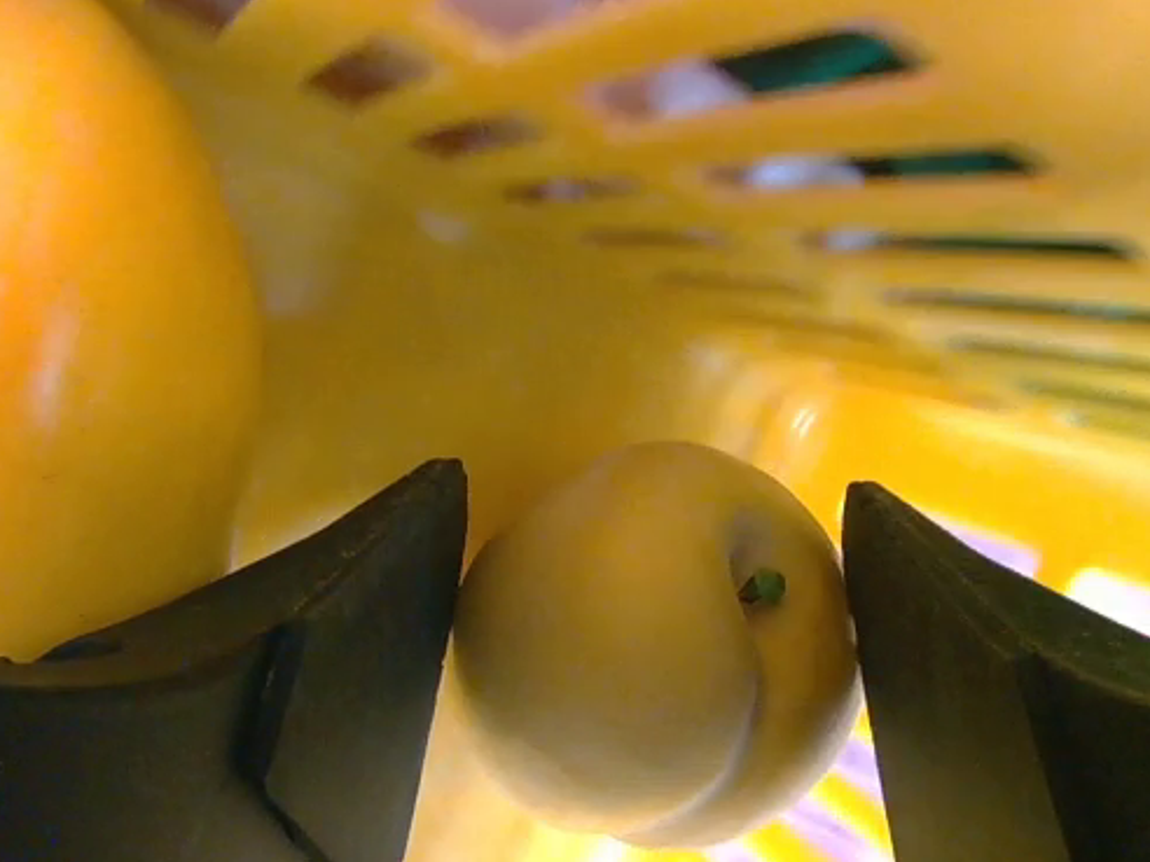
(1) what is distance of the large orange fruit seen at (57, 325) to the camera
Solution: 0.082 m.
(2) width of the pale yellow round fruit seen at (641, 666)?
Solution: 0.059 m.
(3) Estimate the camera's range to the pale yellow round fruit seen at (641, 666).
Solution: 0.113 m.
